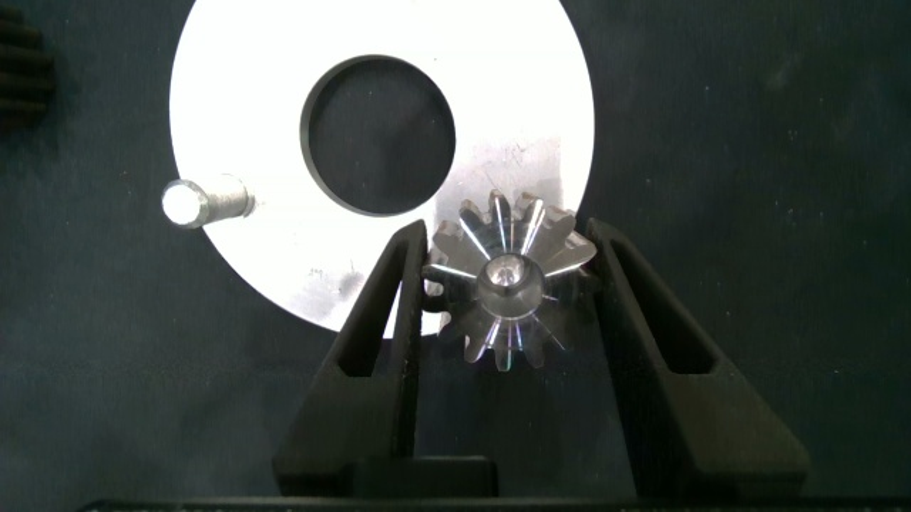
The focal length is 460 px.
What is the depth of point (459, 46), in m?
0.138
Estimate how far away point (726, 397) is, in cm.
7.1
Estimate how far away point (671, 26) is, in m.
0.140
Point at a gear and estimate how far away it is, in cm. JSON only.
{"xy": [510, 255], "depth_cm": 10.5}
